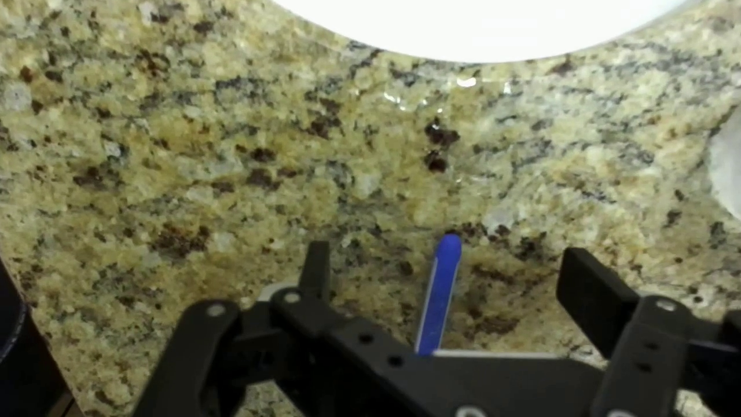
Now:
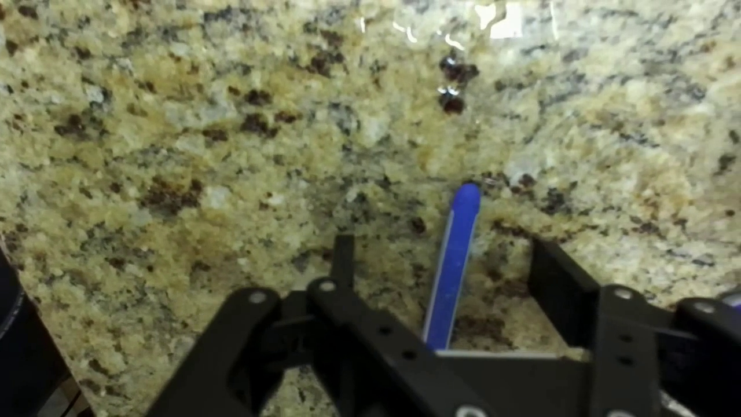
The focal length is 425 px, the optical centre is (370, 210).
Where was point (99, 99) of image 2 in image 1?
[117, 154]
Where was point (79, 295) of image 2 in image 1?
[89, 330]
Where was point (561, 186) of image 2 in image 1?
[532, 235]
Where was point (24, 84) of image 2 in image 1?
[47, 139]
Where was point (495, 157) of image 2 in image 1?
[474, 209]
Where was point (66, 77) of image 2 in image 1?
[86, 134]
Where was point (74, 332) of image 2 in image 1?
[83, 365]
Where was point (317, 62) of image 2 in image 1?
[316, 126]
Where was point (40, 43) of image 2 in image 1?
[64, 104]
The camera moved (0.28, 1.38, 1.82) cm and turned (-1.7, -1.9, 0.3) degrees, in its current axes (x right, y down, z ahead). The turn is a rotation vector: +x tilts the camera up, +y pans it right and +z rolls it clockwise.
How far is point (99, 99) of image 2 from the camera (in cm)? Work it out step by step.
Same point in image 1: (117, 154)
Lens distortion: small
With the camera's turn undone = (117, 154) rotated by (1.7, 1.9, -0.3) degrees = (134, 144)
Parallax in y = 144 - 99 = 45 px
Pixels from centre = 144 - 210 = -66 px
Depth = (focal length * move down - pixels from centre * move ahead) / parallax = (425 * 1.38 - (-66) * 1.82) / 45 = (586.5 - (-120.12)) / 45 = 706.62 / 45 = 15.7 cm
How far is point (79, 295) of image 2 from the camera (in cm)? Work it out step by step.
Same point in image 1: (89, 330)
Lens distortion: small
With the camera's turn undone = (89, 330) rotated by (1.7, 1.9, -0.3) degrees = (111, 316)
Parallax in x = 111 - 79 = 32 px
Pixels from centre = 111 - 370 = -259 px
Depth = (focal length * move right - pixels from centre * move ahead) / parallax = (425 * 0.28 - (-259) * 1.82) / 32 = (119 - (-471.38)) / 32 = 590.38 / 32 = 18.4 cm
